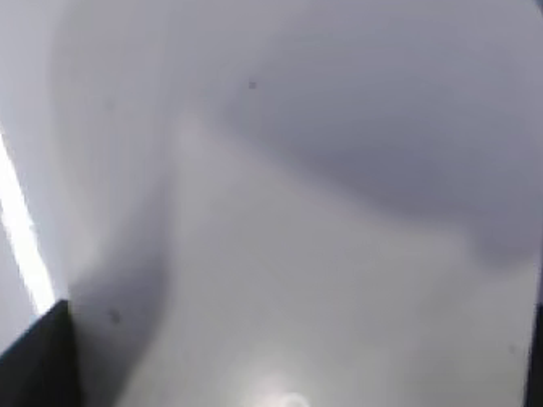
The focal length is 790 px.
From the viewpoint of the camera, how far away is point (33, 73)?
5.64 inches

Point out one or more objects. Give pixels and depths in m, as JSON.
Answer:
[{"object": "white eraser", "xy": [317, 147], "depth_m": 0.103}]

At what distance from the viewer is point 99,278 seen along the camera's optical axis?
11.2 centimetres

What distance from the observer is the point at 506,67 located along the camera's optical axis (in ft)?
0.32

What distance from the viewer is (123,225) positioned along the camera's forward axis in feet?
0.36

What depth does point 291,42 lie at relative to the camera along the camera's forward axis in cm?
9.9

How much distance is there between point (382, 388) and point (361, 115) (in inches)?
1.60

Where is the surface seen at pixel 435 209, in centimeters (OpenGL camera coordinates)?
(2.2, -0.1, -10.4)

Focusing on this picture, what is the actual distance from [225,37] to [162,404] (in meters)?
0.05

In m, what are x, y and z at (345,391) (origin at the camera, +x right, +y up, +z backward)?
(0.011, -0.027, -0.116)

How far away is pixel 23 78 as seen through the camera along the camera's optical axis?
144 millimetres

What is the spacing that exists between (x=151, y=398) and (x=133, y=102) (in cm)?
4.3

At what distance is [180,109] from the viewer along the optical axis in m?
0.10

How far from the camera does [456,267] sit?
0.11 metres

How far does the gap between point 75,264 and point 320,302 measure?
0.03 m
